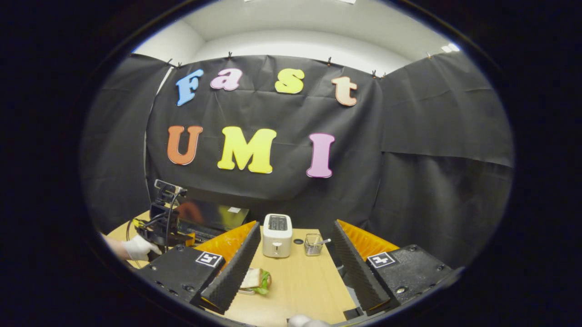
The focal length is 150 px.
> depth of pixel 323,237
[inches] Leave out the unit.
34.9
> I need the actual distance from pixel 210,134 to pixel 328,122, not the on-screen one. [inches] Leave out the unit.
29.6
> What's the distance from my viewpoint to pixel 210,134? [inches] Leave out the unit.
31.7
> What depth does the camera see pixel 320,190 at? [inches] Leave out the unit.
34.4
